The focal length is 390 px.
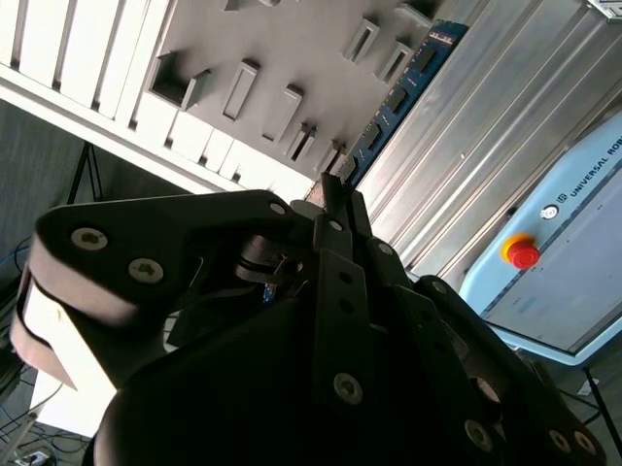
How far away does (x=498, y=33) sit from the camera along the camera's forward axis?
0.344 meters

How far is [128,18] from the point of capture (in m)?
0.348

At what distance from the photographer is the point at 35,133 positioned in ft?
4.161

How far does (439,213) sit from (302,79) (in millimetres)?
212

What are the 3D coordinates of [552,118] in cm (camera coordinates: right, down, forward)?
(24.4, -11.2, 38.3)

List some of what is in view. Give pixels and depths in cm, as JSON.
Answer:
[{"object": "ram", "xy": [403, 92], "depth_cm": 15.3}]

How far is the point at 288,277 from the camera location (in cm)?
11.5

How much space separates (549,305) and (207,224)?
49.4 cm

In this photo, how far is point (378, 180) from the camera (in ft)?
1.384

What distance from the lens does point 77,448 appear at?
84.05 inches

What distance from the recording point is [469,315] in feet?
0.386

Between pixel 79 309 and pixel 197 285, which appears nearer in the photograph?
pixel 79 309

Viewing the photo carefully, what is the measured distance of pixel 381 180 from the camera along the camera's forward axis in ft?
1.383

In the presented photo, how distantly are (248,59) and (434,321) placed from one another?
33.0 centimetres

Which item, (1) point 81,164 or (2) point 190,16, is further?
(1) point 81,164

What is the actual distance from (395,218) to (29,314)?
15.73 inches

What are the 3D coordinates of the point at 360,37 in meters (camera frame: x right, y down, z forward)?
(0.043, -0.164, 0.325)

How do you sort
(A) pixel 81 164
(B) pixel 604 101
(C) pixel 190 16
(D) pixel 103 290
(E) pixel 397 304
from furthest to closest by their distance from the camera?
(A) pixel 81 164, (B) pixel 604 101, (C) pixel 190 16, (E) pixel 397 304, (D) pixel 103 290
